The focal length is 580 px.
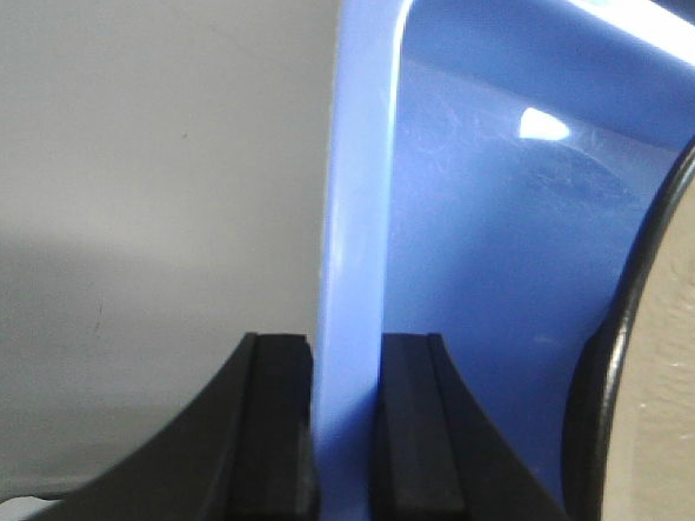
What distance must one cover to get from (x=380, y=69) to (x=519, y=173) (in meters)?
0.096

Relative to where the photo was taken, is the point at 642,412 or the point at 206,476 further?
the point at 642,412

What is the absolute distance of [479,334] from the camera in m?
0.199

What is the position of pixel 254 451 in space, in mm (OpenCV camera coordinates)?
(-13, 26, 81)

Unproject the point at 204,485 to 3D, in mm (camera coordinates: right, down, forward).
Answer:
(-16, 25, 68)

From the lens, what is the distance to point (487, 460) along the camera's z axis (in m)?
0.078

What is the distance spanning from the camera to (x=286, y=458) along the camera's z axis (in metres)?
0.080

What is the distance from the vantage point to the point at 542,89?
7.44 inches

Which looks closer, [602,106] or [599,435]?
[599,435]

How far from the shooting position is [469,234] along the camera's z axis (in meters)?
0.195

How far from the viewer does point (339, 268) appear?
11.3 cm

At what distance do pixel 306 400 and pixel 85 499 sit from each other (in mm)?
37

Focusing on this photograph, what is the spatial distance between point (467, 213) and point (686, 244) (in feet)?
0.233

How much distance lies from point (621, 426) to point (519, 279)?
91 mm

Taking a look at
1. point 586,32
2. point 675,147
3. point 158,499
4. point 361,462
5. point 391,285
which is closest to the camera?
point 158,499

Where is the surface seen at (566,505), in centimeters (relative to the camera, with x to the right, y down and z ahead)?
(4.4, 4.9, 12.2)

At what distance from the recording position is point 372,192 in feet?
0.382

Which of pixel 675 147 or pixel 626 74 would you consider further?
pixel 675 147

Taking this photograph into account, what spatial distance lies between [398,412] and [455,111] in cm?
12.3

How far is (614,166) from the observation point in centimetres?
21.9

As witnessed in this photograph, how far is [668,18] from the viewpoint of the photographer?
0.169 meters

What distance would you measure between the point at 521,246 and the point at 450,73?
0.214 feet

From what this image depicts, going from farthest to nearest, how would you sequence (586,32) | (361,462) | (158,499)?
(586,32)
(361,462)
(158,499)
